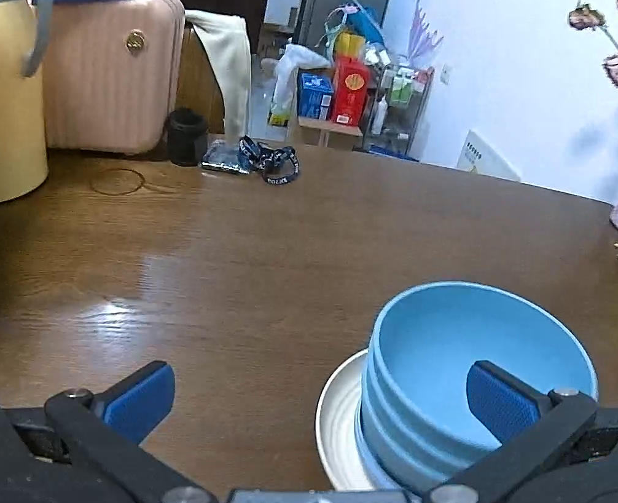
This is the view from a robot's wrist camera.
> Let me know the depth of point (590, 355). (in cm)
Measured from the camera, point (590, 355) is 48 cm away.
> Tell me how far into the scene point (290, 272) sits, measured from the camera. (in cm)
From the viewpoint of this photo, point (290, 272) is 51 cm away.
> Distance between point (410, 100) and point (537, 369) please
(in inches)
Taking depth into account, point (410, 100) and point (537, 369) are 80 in apart.
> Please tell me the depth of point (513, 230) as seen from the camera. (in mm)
Relative to the camera, point (513, 230) sits at a depth of 713 mm.
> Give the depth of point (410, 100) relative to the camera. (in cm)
The depth of point (410, 100) is 213 cm.
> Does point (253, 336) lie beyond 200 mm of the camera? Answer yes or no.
yes
